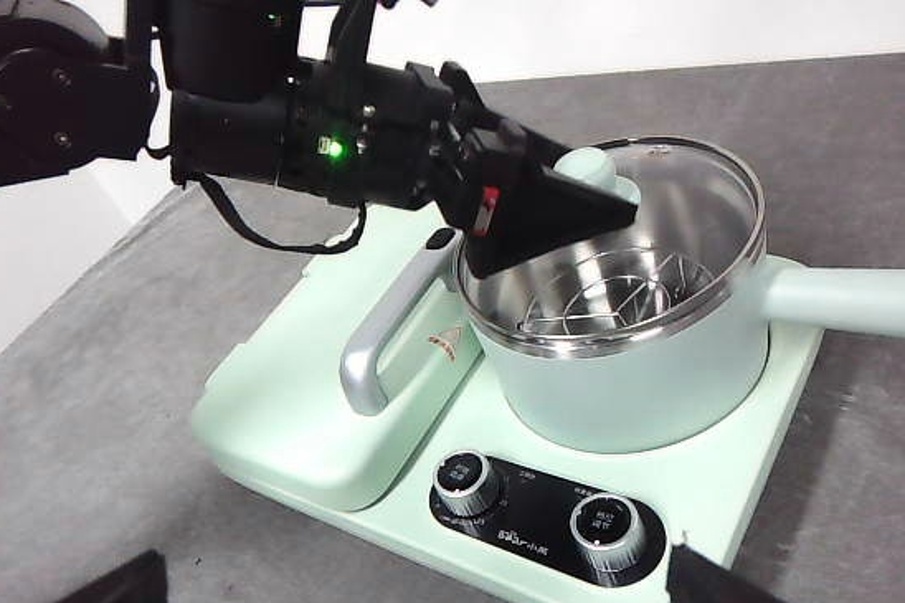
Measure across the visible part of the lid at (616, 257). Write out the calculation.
Physical size ≈ 14.9 cm
Edges: (505, 344), (740, 162)
Size in pixels = sqrt((740 - 505)^2 + (344 - 162)^2) = 297 px
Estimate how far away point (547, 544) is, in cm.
38.2
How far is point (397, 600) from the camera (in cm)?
46.0
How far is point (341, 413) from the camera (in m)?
0.46
